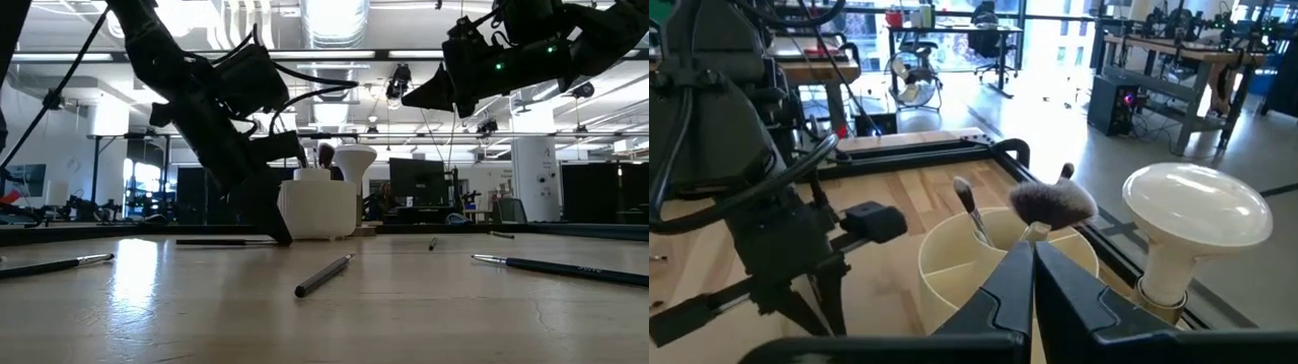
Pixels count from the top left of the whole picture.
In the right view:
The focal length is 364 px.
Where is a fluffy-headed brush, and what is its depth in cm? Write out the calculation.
Pixel: (1053, 203)
Edge pixels: (1014, 210), (1093, 198)
Apparent size = √((1093 − 1014)² + (210 − 198)²) = 80 px
True size ≈ 5.7 cm
Depth = focal length × true size / apparent size = 364 × 5.7 / 80 = 25.9 cm
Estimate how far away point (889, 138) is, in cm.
73.3
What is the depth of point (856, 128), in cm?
199.8
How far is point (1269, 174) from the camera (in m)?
2.755
